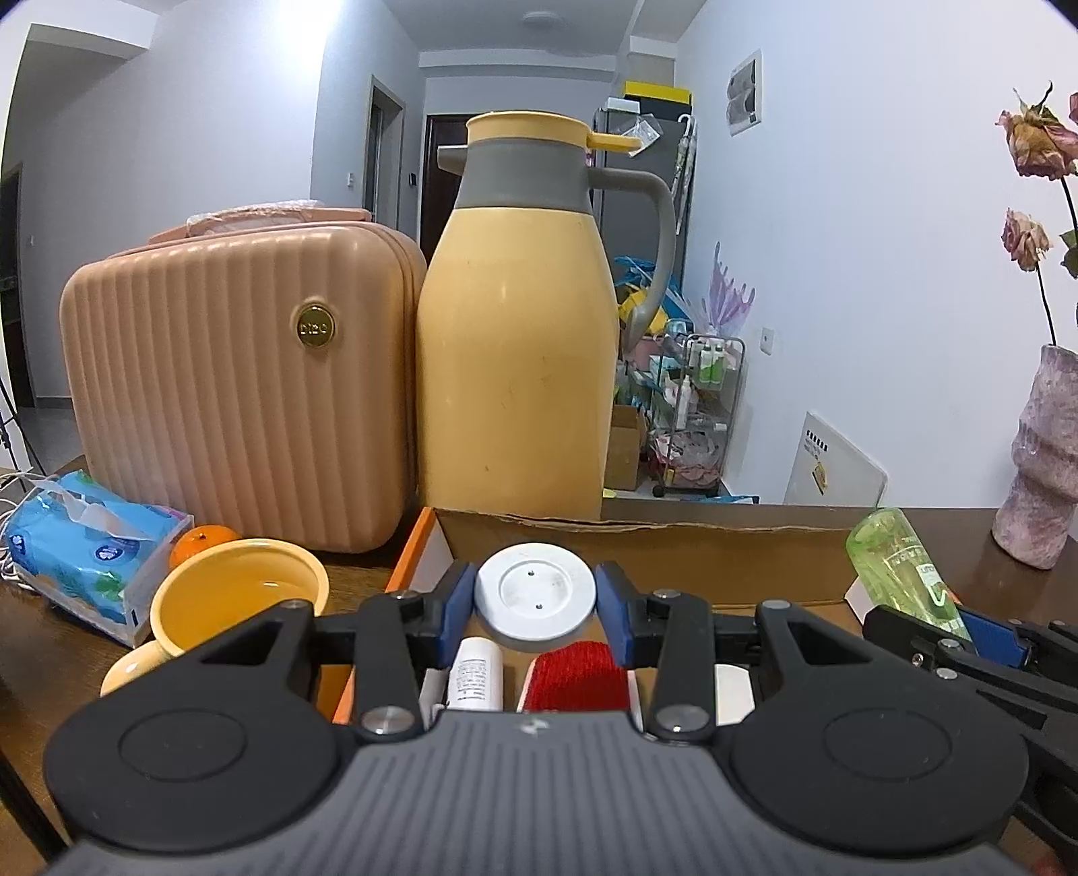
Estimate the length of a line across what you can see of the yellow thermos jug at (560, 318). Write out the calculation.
Real span: about 14.8 cm
Opposite edges: (419, 300), (644, 329)
Apparent span = sqrt((644 - 419)^2 + (329 - 300)^2) = 227 px
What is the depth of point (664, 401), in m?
2.07
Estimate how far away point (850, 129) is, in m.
0.96
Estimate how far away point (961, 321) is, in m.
0.69
